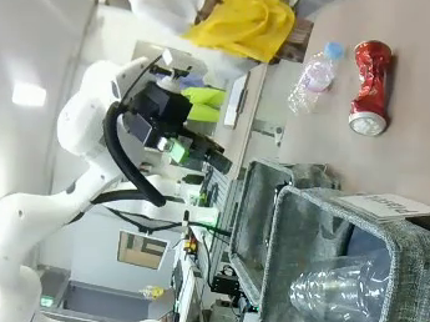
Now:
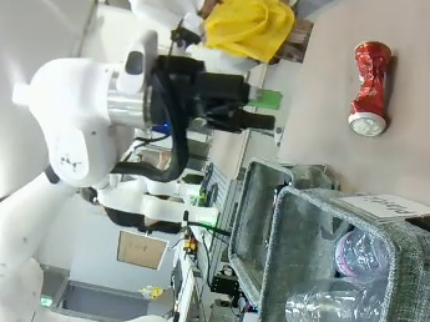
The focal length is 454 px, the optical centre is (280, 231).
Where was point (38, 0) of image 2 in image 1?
[38, 1]
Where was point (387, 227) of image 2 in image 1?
[387, 226]
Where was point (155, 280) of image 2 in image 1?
[155, 280]
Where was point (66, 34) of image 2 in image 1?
[66, 34]
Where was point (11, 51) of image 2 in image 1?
[13, 52]
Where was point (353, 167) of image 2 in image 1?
[353, 167]
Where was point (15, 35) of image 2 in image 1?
[15, 35]
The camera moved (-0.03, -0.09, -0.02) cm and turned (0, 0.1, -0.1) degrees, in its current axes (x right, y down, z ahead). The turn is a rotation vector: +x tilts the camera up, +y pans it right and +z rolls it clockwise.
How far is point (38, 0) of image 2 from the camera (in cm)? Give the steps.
Same point in image 1: (38, 1)
Lens distortion: too large to triangulate
Estimated depth ~ 329.3 cm
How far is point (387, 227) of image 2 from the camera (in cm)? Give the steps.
Same point in image 1: (387, 226)
Lens distortion: small
Without the rotation = (387, 226) rotated by (0, -0.1, 0.1) degrees = (386, 226)
Shift in x = 386 - 387 = -1 px, too small to triangulate
Estimated depth ~ 36.9 cm
